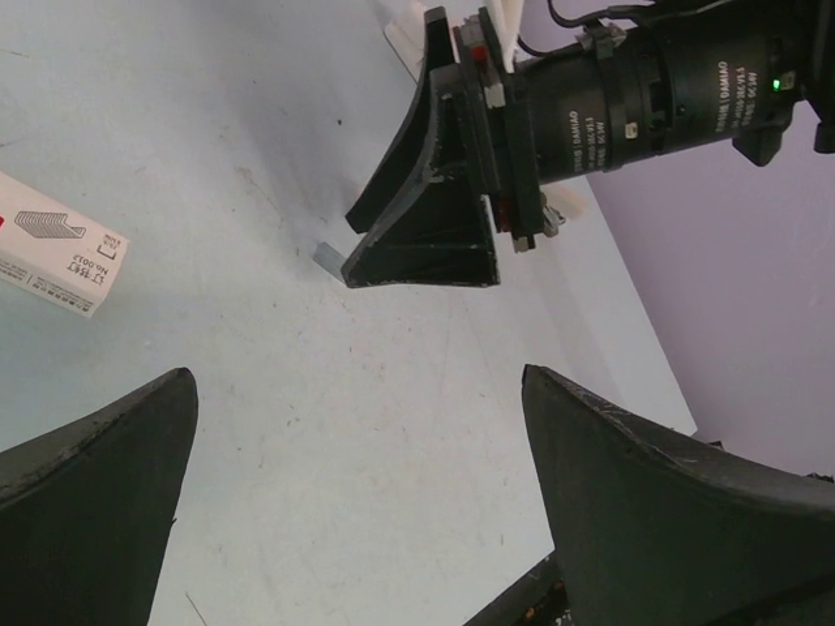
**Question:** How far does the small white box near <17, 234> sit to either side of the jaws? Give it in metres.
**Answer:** My estimate is 0.122 m left.

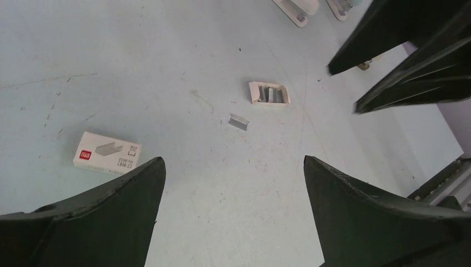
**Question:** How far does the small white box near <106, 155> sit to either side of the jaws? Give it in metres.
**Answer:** My estimate is 0.124 m left.

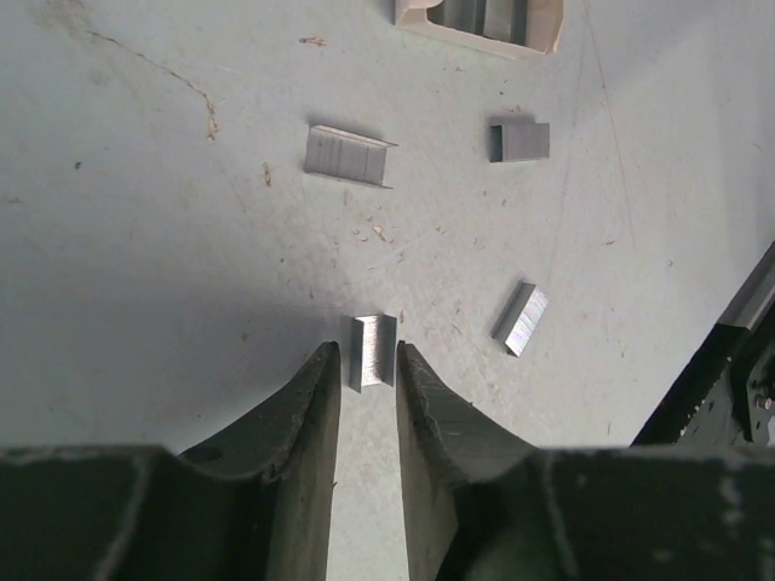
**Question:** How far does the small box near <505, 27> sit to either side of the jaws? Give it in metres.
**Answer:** My estimate is 0.047 m right.

